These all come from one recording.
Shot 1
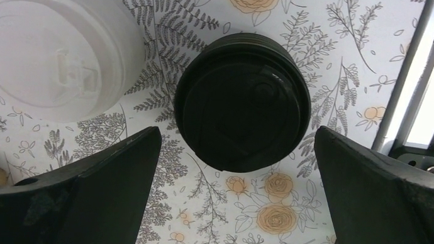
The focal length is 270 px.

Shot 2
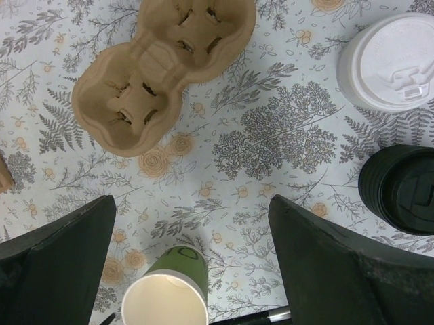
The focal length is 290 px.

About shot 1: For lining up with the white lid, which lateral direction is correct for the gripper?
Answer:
left
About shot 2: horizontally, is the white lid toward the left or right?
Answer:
right
